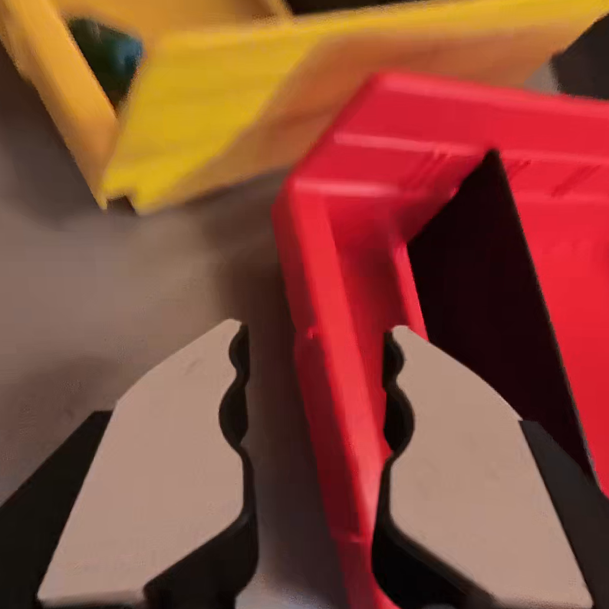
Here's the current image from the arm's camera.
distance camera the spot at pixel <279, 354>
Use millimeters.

223

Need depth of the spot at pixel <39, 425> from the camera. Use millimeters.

180

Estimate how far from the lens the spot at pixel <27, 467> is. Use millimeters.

173

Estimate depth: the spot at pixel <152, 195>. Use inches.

8.3

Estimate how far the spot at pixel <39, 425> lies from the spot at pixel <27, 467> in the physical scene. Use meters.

0.016

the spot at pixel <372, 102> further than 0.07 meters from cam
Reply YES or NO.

YES

